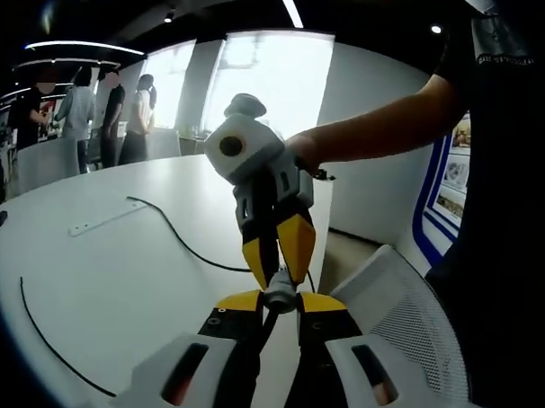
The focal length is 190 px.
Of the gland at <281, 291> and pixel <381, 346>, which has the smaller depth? Pixel <381, 346>
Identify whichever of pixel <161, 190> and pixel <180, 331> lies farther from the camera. Pixel <161, 190>
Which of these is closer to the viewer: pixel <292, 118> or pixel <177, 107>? Pixel <292, 118>
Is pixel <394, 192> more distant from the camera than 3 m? No
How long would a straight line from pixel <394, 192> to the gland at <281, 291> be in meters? 2.48 m
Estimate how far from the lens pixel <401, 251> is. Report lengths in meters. 1.95 m
